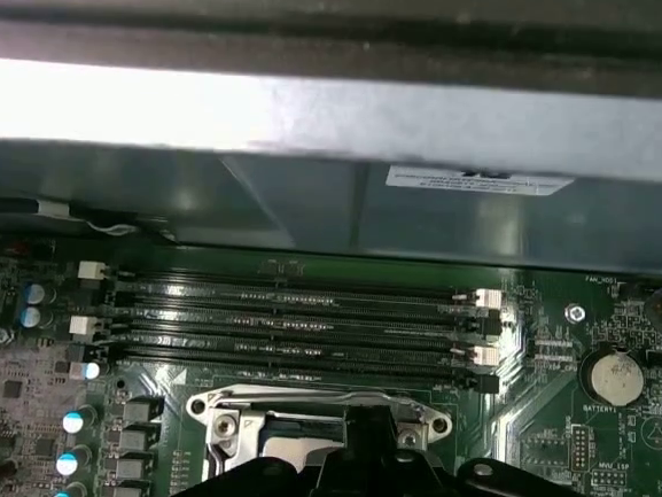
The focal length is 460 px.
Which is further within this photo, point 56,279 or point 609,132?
point 56,279

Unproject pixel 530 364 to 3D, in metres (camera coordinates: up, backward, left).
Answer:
(-0.046, -0.177, -0.079)

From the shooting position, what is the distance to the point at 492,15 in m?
0.04

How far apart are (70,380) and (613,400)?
0.21m

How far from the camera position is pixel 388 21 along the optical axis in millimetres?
35

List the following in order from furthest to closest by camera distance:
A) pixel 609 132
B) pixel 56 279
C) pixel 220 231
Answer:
1. pixel 56 279
2. pixel 220 231
3. pixel 609 132

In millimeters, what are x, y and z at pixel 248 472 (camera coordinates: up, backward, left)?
(-51, -103, 19)

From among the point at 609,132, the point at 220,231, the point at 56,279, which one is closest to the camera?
the point at 609,132

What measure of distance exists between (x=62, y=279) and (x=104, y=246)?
2.2 centimetres

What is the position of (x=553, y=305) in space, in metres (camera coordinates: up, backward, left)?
(-0.023, -0.180, -0.089)

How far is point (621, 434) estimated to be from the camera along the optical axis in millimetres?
173

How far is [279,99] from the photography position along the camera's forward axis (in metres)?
0.04

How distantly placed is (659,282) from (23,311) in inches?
9.69

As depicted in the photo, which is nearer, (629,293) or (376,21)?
(376,21)

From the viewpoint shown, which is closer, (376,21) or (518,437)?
(376,21)

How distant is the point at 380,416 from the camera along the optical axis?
5.53 inches

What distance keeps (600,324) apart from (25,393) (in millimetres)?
230

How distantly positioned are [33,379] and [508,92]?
0.21m

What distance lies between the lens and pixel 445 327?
17.7 centimetres

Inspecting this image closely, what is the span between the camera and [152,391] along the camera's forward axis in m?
0.18

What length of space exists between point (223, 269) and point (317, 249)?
40mm

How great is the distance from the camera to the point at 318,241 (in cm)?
15.9

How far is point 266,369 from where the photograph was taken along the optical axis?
17.9 cm
